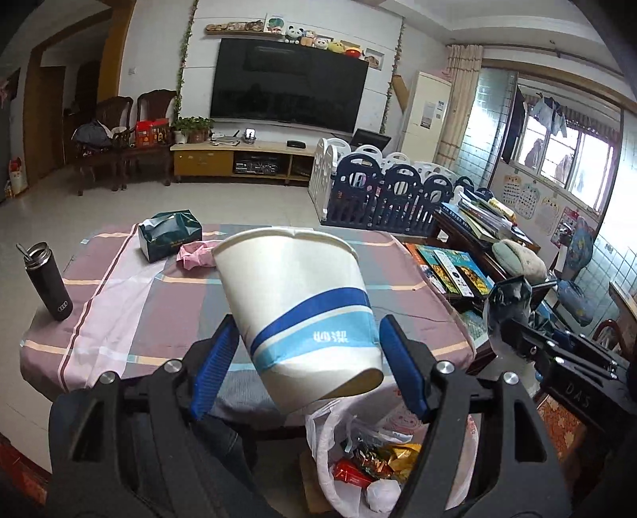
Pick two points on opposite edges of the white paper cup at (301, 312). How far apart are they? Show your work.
True span ≈ 6.4 cm
Endpoints: (238, 331), (367, 294)
Apparent span = √((367 - 238)² + (331 - 294)²) = 134 px
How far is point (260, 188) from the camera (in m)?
2.35
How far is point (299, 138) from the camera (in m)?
2.60
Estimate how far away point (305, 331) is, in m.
0.09
